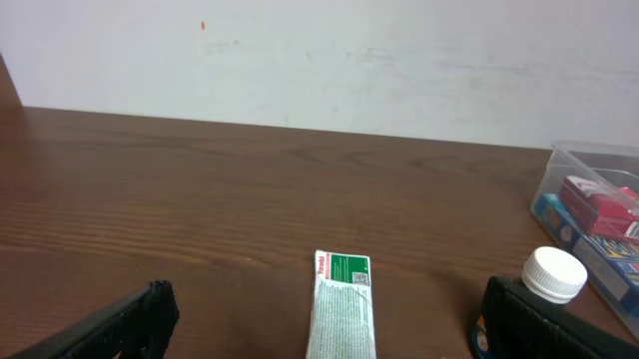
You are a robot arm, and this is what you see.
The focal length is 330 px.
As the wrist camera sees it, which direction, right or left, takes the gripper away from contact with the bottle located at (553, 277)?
Left.
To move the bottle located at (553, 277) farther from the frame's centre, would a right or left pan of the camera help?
Left.
